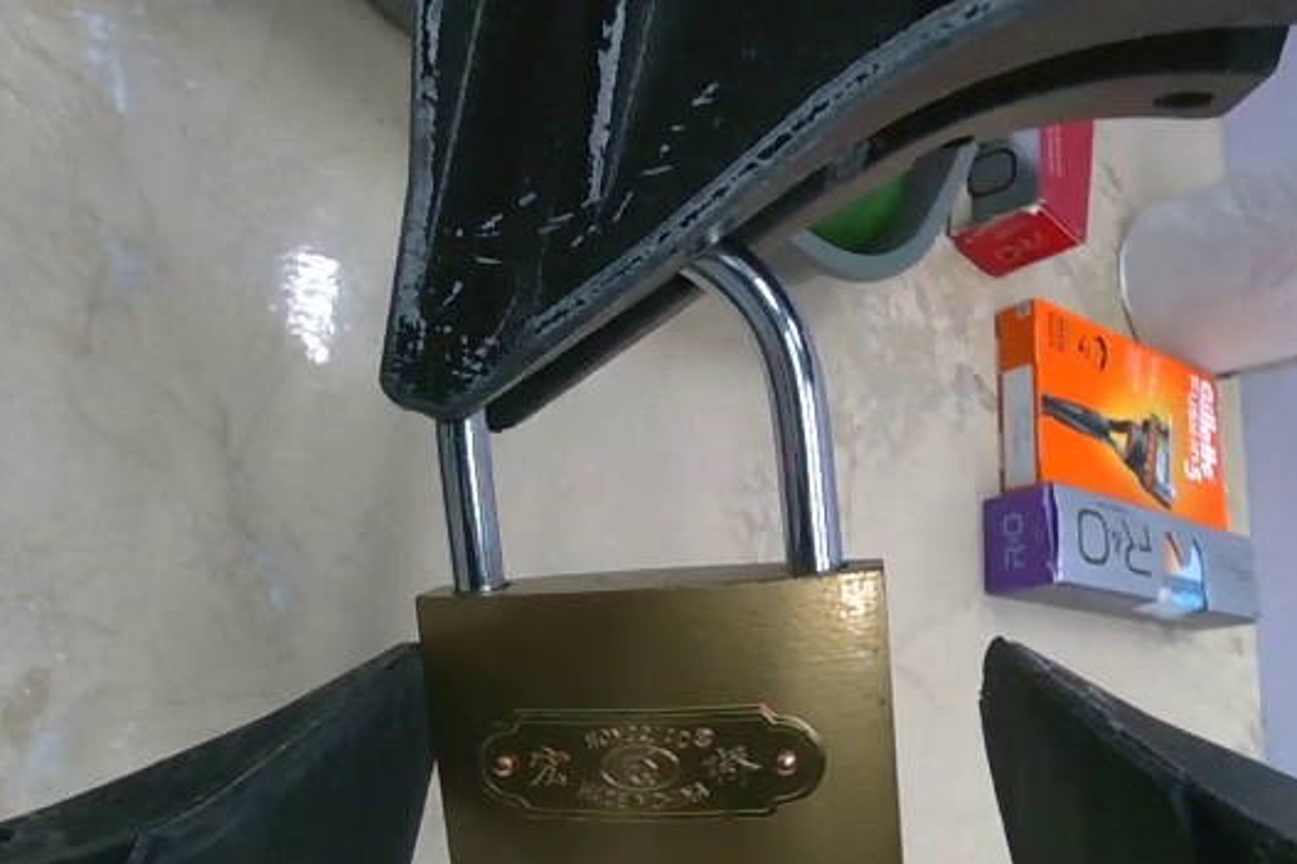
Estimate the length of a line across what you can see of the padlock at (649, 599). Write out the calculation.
Real size ~ 6.3 cm
Endpoints: (418, 615), (882, 583)
Apparent size = sqrt((882 - 418)**2 + (615 - 583)**2) = 465 px
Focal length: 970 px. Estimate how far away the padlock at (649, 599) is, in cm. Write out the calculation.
Depth = focal length * real size / apparent size = 970 * 6.3 / 465 = 13.1 cm
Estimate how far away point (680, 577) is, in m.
0.135
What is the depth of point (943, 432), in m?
0.459
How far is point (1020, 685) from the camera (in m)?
0.131
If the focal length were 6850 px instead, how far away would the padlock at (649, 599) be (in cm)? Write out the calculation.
Depth = focal length * real size / apparent size = 6850 * 6.3 / 465 = 92.8 cm
